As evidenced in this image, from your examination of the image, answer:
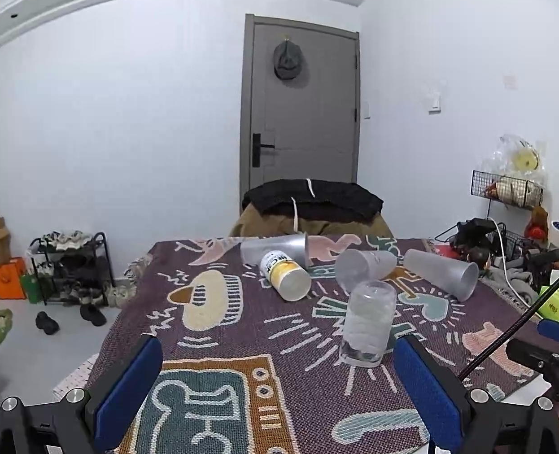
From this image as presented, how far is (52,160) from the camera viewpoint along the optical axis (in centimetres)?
149.5

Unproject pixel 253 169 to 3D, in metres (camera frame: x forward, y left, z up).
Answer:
(1.879, 0.176, 0.397)

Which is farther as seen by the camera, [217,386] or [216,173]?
[216,173]

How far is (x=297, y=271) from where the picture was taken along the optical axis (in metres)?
0.471

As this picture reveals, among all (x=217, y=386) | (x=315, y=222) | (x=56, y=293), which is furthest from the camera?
(x=56, y=293)

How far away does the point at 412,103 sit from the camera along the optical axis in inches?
52.07

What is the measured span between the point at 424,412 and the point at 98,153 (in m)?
2.103

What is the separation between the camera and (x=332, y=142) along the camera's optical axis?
195.5cm

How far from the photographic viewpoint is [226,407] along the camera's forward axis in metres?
0.247

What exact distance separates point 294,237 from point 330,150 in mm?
1518

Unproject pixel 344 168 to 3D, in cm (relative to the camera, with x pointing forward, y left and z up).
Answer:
(202.5, -49.1, 44.8)

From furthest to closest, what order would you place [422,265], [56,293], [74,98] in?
[56,293]
[74,98]
[422,265]

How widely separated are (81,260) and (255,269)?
1.640 meters

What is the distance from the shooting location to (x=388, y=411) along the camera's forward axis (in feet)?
0.786

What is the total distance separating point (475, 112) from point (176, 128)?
1.731m

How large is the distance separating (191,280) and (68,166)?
176.7cm

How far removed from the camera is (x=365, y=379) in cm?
29.5

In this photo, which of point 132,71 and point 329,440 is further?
point 132,71

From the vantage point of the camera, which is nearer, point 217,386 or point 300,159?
point 217,386

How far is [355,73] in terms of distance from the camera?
6.039 feet

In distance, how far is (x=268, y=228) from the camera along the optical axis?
0.925m

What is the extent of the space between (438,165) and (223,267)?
3.787 ft

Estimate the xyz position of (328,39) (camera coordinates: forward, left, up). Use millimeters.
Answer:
(1723, -366, 1431)
